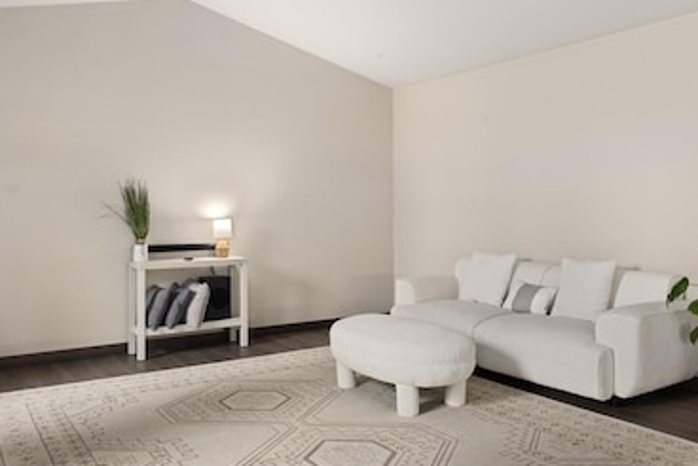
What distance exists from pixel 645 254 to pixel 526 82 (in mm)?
1775

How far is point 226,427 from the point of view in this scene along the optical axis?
3.59 meters

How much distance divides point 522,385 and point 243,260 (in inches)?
99.1

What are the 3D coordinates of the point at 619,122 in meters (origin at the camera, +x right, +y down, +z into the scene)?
(1.96, -0.80, 4.70)

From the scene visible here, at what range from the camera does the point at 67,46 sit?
5.31m

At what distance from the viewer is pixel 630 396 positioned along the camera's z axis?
12.2ft

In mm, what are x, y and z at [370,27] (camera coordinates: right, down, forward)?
(188, -1723, 5510)

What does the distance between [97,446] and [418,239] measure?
4075 millimetres

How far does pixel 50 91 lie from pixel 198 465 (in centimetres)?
350

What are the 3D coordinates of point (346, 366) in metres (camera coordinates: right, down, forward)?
(-0.01, 0.84, 4.17)

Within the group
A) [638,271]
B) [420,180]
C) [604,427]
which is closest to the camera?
[604,427]

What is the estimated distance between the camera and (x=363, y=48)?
603cm

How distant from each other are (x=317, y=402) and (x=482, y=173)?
286 centimetres

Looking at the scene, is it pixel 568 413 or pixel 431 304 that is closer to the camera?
pixel 568 413

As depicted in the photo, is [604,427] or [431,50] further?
[431,50]

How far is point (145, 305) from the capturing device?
5342 millimetres

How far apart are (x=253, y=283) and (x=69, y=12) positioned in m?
2.74

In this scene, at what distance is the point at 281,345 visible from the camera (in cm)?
567

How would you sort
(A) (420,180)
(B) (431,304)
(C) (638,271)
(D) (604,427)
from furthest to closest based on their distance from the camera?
(A) (420,180) → (B) (431,304) → (C) (638,271) → (D) (604,427)

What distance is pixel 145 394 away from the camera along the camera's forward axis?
4234mm

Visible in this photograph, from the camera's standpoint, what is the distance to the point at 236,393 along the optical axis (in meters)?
4.22

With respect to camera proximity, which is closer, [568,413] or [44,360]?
[568,413]

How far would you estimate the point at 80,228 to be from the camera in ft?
17.7
